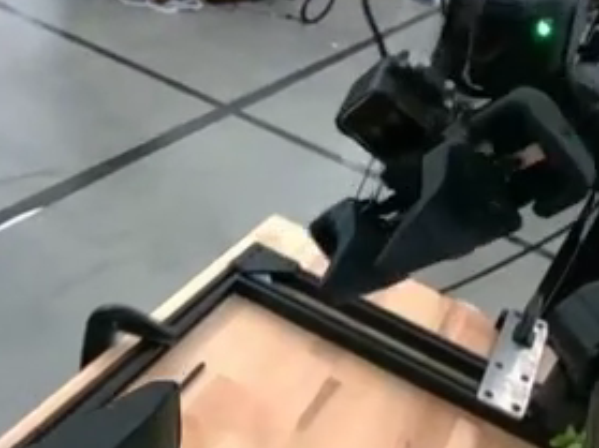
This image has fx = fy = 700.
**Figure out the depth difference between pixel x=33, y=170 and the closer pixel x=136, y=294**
about 43.4 cm

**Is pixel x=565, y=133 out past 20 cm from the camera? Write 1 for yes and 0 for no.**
1

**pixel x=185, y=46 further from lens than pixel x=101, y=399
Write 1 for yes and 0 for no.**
1

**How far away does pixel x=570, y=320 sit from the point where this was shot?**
about 62.4 cm

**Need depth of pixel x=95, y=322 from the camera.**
about 64.2 cm

